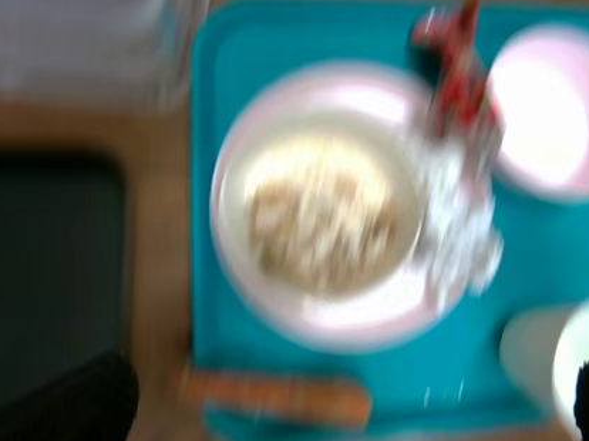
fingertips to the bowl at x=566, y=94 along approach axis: 0.284 m
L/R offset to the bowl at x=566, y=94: 0.159 m right
